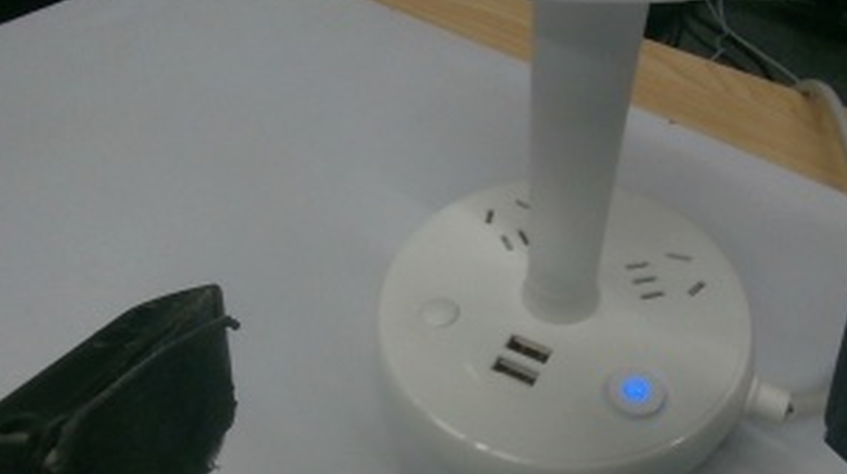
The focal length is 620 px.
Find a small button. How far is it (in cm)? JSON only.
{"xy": [633, 387], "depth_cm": 16.8}
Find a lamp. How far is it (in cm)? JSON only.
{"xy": [568, 325], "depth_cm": 18.4}
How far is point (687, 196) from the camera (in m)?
0.263
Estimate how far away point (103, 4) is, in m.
0.414
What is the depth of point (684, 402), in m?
0.166
